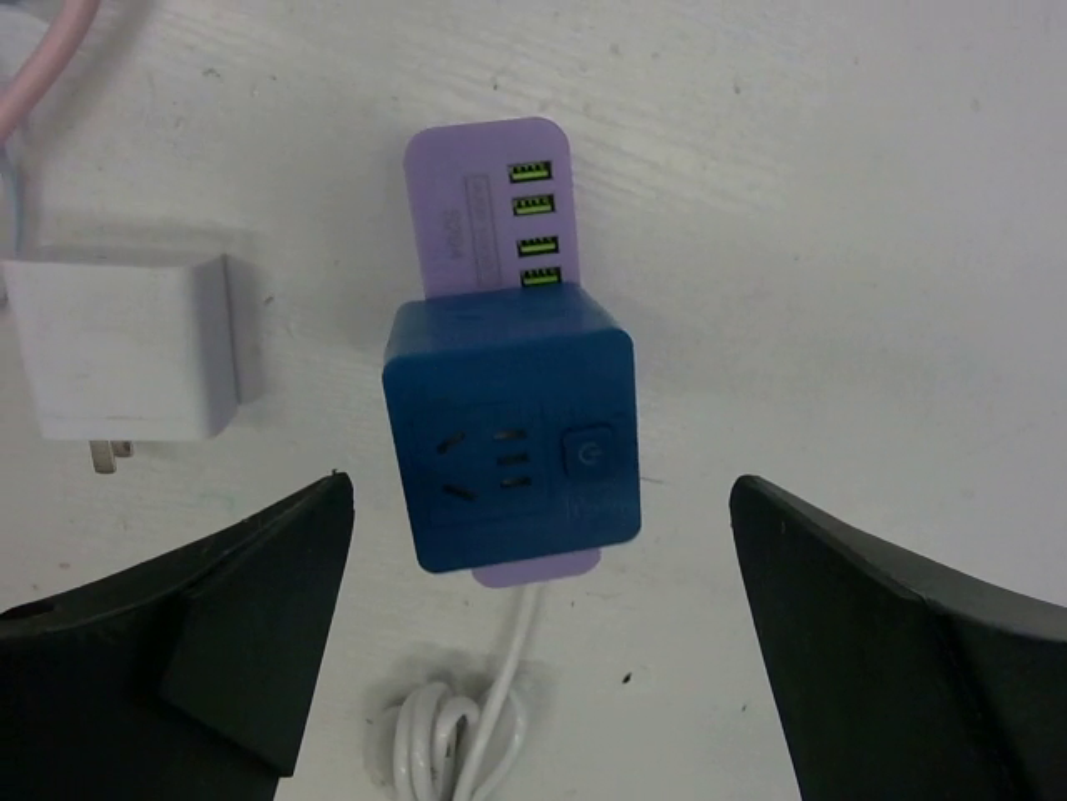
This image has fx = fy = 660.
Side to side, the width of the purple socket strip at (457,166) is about 4.7 centimetres.
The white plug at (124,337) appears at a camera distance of 19.1 centimetres.
